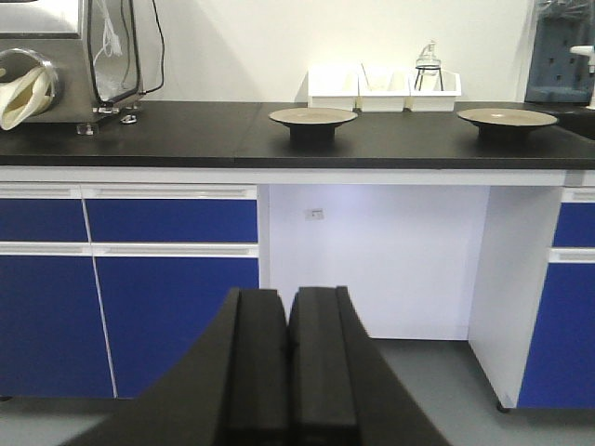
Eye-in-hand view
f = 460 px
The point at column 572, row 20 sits 148.3 cm from the camera.
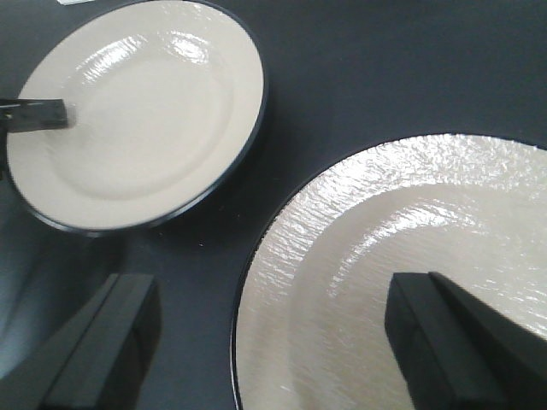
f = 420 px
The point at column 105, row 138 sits 34.6 cm from the camera.
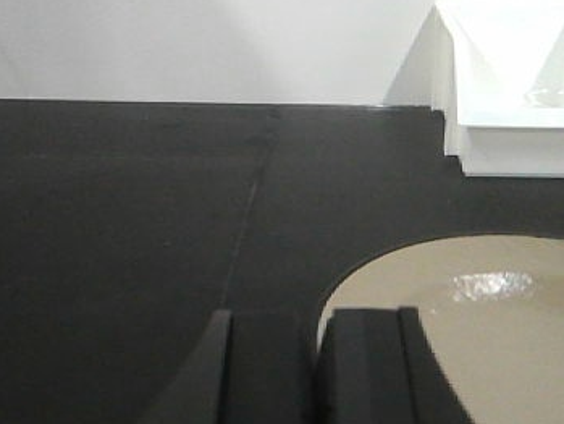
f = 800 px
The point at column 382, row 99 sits 87.6 cm from the camera.
